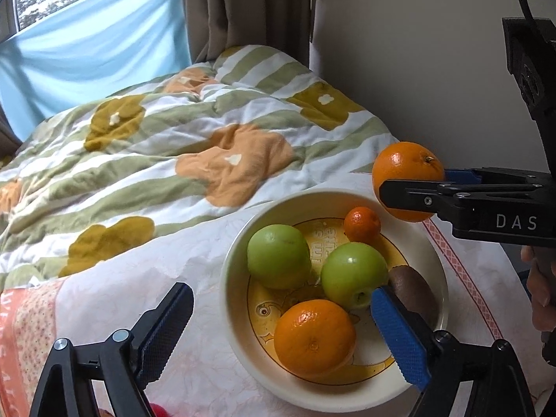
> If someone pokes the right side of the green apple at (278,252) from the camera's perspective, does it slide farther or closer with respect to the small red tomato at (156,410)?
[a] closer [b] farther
[a]
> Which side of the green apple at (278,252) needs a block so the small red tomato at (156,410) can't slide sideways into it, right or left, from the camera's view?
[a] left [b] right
[a]
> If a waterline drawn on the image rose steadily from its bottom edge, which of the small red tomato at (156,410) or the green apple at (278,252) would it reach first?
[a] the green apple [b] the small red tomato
[b]
